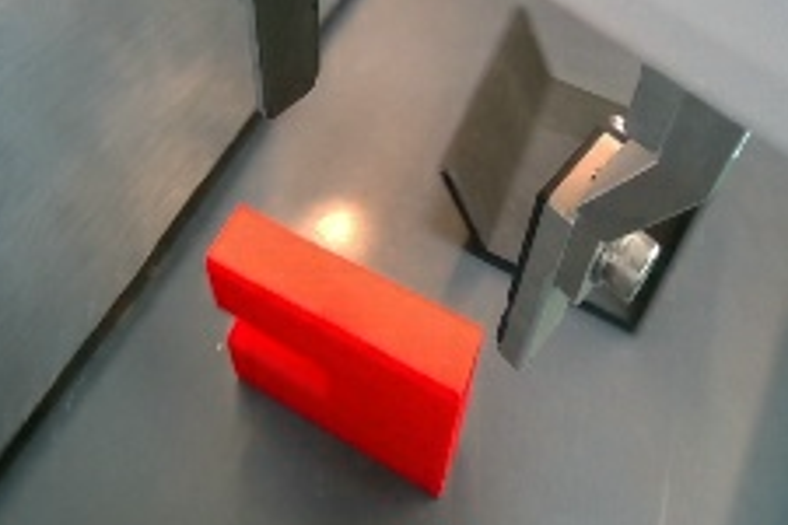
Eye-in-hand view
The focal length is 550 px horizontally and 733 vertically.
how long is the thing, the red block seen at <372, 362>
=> approx. 10 cm
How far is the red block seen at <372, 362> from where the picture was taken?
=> approx. 19 cm
